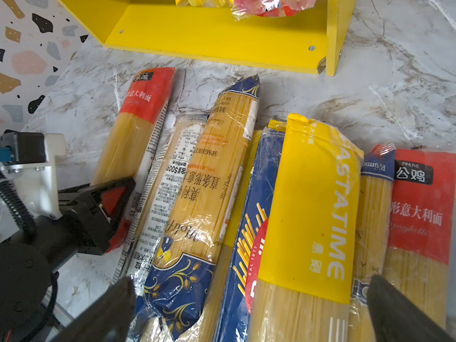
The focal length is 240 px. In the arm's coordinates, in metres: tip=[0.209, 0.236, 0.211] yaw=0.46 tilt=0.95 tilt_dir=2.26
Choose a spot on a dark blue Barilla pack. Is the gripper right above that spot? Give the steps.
Dark blue Barilla pack: at (248, 236)
Where the gripper would land: (290, 281)
Error right in the image ≈ -0.044 m
Error up in the image ≈ 0.037 m
Image right, in the arm's axes = (cos(yaw), sin(yaw)) = (cos(0.46), sin(0.46)) = (0.896, 0.444)
Image up, in the arm's axes = (-sin(yaw), cos(yaw)) = (-0.444, 0.896)
Move = error right × image right + error up × image up = -0.044 × (0.896, 0.444) + 0.037 × (-0.444, 0.896) = (-0.056, 0.014) m
Goal = tip + move = (0.209, 0.236) + (-0.056, 0.014) = (0.153, 0.250) m
Distance to move = √((-0.056)² + 0.014²) = 0.058 m
Lined up (within 0.02 m)? 0.058 ≥ 0.02, so no
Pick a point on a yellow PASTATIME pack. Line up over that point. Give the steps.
Yellow PASTATIME pack: at (314, 207)
Where the gripper would land: (290, 281)
Error right in the image ≈ 0.025 m
Error up in the image ≈ 0.056 m
Image right, in the arm's axes = (cos(yaw), sin(yaw)) = (cos(0.46), sin(0.46)) = (0.896, 0.444)
Image up, in the arm's axes = (-sin(yaw), cos(yaw)) = (-0.444, 0.896)
Move = error right × image right + error up × image up = 0.025 × (0.896, 0.444) + 0.056 × (-0.444, 0.896) = (-0.002, 0.061) m
Goal = tip + move = (0.209, 0.236) + (-0.002, 0.061) = (0.207, 0.297) m
Distance to move = √((-0.002)² + 0.061²) = 0.061 m
Lined up already (within 0.02 m)? 0.061 ≥ 0.02, so no
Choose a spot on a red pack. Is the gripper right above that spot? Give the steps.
Red pack: at (419, 207)
Where the gripper would land: (290, 281)
Error right in the image ≈ 0.123 m
Error up in the image ≈ 0.059 m
Image right, in the arm's axes = (cos(yaw), sin(yaw)) = (cos(0.46), sin(0.46)) = (0.896, 0.444)
Image up, in the arm's axes = (-sin(yaw), cos(yaw)) = (-0.444, 0.896)
Move = error right × image right + error up × image up = 0.123 × (0.896, 0.444) + 0.059 × (-0.444, 0.896) = (0.084, 0.107) m
Goal = tip + move = (0.209, 0.236) + (0.084, 0.107) = (0.293, 0.343) m
Distance to move = √(0.084² + 0.107²) = 0.136 m
Lined up (within 0.02 m)? 0.136 ≥ 0.02, so no
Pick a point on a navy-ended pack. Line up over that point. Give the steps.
Navy-ended pack: at (208, 182)
Where the gripper would land: (290, 281)
Error right in the image ≈ -0.092 m
Error up in the image ≈ 0.096 m
Image right, in the arm's axes = (cos(yaw), sin(yaw)) = (cos(0.46), sin(0.46)) = (0.896, 0.444)
Image up, in the arm's axes = (-sin(yaw), cos(yaw)) = (-0.444, 0.896)
Move = error right × image right + error up × image up = -0.092 × (0.896, 0.444) + 0.096 × (-0.444, 0.896) = (-0.125, 0.045) m
Goal = tip + move = (0.209, 0.236) + (-0.125, 0.045) = (0.084, 0.281) m
Distance to move = √((-0.125)² + 0.045²) = 0.133 m
Lined up already (within 0.02 m)? 0.133 ≥ 0.02, so no
